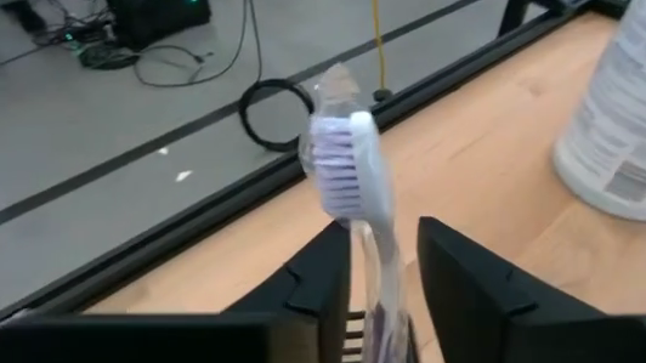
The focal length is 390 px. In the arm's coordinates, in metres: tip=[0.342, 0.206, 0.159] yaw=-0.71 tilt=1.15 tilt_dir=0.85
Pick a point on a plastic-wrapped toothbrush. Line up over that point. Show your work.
Plastic-wrapped toothbrush: pixel (340, 147)
Spot straight below the gripper: (381, 230)
Gap right in the image: about -0.012 m
Gap up in the image: about 0.006 m
Image right, in the arm's axes = (cos(yaw), sin(yaw)) = (cos(-0.71), sin(-0.71)) = (0.758, -0.652)
Image up, in the arm's axes = (-sin(yaw), cos(yaw)) = (0.652, 0.758)
Move = gap right * image right + gap up * image up = -0.012 * (0.758, -0.652) + 0.006 * (0.652, 0.758) = (-0.005, 0.012) m
New position = tip + move = (0.342, 0.206) + (-0.005, 0.012) = (0.337, 0.218) m
Distance to move = sqrt((-0.005)^2 + 0.012^2) = 0.013 m
Lined up already (within 0.02 m)? 0.013 < 0.02, so yes
